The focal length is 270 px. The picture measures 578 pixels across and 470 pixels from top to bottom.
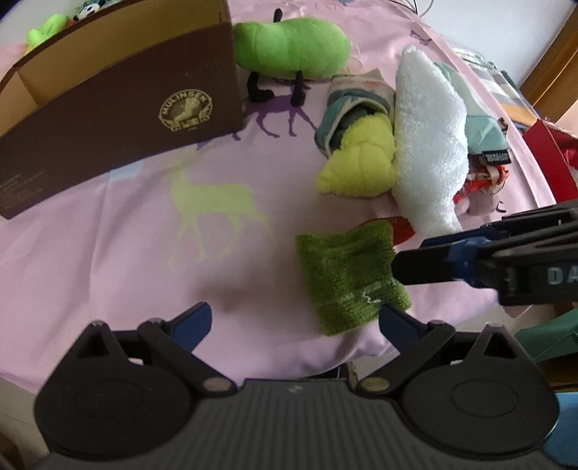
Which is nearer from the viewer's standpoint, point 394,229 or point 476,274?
point 476,274

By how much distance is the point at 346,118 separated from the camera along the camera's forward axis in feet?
0.599

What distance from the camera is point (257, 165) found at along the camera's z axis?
21.3cm

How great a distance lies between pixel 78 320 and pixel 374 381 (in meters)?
0.212

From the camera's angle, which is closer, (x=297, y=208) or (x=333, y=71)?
(x=297, y=208)

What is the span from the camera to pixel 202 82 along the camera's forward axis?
16.1cm

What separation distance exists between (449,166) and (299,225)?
0.115 meters

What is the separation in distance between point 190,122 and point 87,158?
9.9cm

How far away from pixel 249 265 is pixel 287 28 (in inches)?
8.59

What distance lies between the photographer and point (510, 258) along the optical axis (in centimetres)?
7.0

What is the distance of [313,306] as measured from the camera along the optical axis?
17.4cm

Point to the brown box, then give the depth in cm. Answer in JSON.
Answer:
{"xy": [119, 119], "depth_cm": 15.3}

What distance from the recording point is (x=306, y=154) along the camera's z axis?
0.221m

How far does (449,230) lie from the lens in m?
0.156

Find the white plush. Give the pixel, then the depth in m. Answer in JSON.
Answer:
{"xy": [426, 144], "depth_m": 0.151}

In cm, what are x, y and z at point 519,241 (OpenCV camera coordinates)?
(8.3, 0.1, 7.6)

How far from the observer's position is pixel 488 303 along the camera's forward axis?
7.31 inches

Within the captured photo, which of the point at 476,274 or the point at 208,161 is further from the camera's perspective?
the point at 208,161

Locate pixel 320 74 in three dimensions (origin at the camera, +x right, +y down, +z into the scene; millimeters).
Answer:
(24, -170, 239)
